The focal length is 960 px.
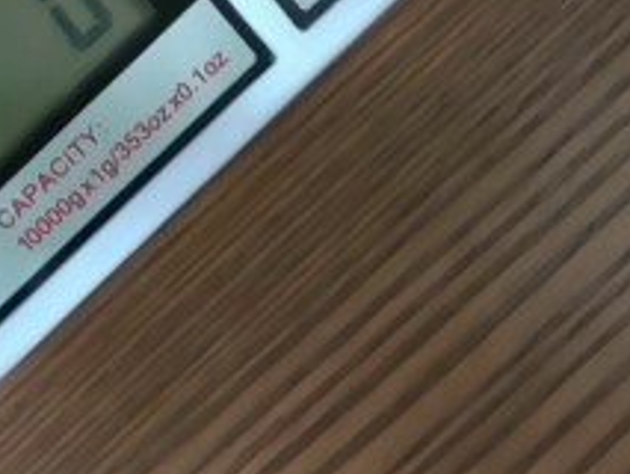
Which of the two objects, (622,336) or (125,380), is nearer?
(125,380)

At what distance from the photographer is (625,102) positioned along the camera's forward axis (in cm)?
17.6

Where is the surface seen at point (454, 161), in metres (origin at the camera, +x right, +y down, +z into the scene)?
(0.023, -0.013, 0.169)

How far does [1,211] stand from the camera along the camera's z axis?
0.426ft

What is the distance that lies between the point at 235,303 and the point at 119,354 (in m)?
0.021

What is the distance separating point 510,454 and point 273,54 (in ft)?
0.286

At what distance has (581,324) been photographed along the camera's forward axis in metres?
0.180

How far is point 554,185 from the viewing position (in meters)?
0.175

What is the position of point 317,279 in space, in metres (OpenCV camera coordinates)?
(0.000, 0.007, 0.165)

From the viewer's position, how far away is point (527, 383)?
0.588 ft

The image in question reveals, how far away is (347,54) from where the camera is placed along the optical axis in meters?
0.161

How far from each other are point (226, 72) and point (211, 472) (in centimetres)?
6.9

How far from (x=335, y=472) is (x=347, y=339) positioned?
0.079ft

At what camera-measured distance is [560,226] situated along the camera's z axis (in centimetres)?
17.6

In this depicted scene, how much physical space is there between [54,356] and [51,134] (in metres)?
0.041

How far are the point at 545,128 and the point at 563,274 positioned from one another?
2.6 cm

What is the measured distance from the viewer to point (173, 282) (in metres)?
0.157

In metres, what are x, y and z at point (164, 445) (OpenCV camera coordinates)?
(-0.026, 0.036, 0.161)

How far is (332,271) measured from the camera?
0.165 meters
